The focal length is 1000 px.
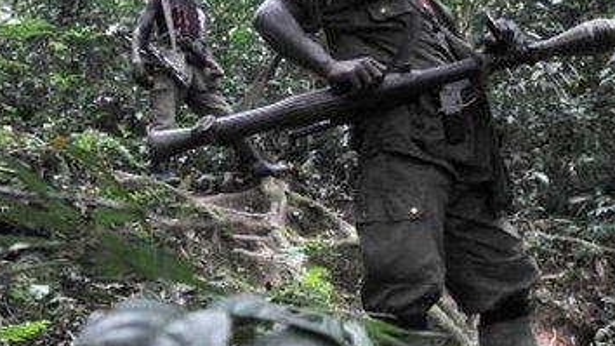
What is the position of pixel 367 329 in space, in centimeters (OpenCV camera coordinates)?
(6, 17, 107)

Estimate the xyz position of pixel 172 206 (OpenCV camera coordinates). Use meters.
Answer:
(-0.78, 0.19, 5.81)

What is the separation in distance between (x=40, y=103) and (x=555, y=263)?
613cm

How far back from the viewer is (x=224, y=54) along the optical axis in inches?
427

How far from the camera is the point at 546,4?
734cm

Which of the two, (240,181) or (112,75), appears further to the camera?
(112,75)

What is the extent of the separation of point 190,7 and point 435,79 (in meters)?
6.08

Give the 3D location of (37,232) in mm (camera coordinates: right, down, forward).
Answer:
(-1015, 223, 3819)

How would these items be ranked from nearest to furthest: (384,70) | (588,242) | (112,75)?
(384,70) → (588,242) → (112,75)

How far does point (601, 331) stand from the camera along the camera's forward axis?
6385mm

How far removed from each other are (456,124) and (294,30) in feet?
2.13

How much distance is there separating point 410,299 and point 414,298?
0.04 feet

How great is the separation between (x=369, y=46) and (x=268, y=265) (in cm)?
276

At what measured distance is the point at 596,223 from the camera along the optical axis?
23.0 feet

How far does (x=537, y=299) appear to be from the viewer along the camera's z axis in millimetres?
6469

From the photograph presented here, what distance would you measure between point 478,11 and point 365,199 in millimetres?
4322

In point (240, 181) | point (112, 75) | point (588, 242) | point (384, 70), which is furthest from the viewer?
point (112, 75)

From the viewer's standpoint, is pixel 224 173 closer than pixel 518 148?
No

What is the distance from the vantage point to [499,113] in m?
7.39

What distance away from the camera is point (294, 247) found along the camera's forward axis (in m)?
6.09

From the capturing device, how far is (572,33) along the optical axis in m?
3.50

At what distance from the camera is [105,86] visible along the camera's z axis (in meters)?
11.2
